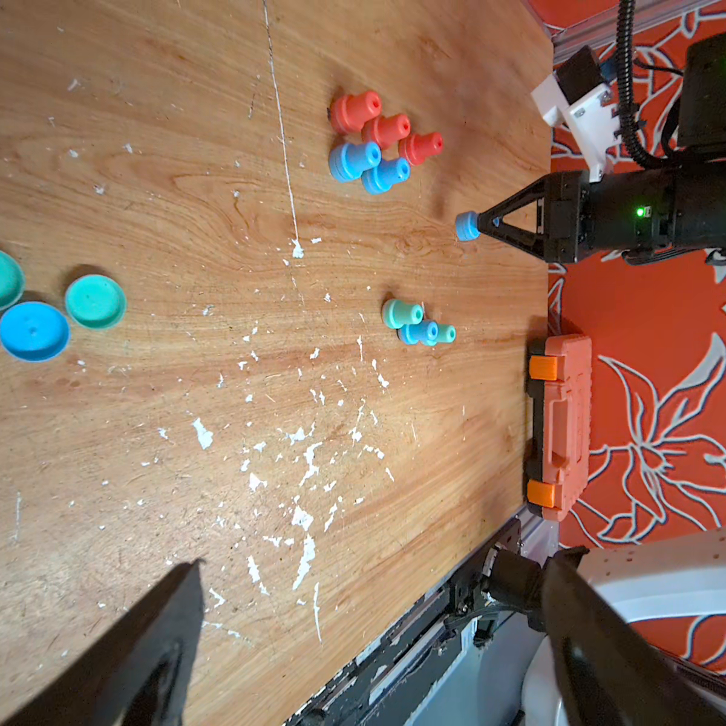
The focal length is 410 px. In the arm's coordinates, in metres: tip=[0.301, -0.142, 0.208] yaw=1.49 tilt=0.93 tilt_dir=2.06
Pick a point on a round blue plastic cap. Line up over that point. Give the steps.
Round blue plastic cap: pixel (34, 326)
Going straight down, the gripper lands at: (108, 446)
Gap right in the picture ≈ -0.031 m
Gap up in the picture ≈ 0.061 m
Picture right, in the arm's axes = (cos(yaw), sin(yaw)) = (cos(1.49), sin(1.49)) = (0.081, 0.997)
Picture up, in the arm's axes = (-sin(yaw), cos(yaw)) = (-0.997, 0.081)
Move = gap right × picture right + gap up × picture up = -0.031 × (0.081, 0.997) + 0.061 × (-0.997, 0.081) = (-0.063, -0.026) m
Goal = tip + move = (0.301, -0.142) + (-0.063, -0.026) = (0.238, -0.168) m
Distance to move = √((-0.063)² + (-0.026)²) = 0.068 m
Lined up before the move (within 0.02 m)? 0.068 ≥ 0.02, so no
